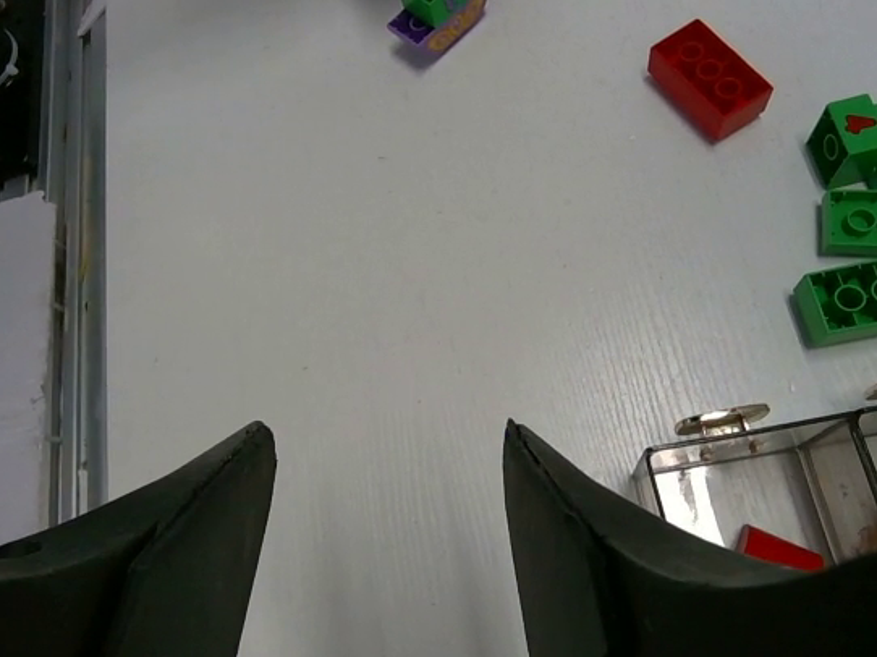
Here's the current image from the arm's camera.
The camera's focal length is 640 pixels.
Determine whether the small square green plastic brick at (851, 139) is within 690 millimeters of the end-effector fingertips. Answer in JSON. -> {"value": true}
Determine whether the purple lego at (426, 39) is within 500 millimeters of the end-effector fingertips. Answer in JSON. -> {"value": true}
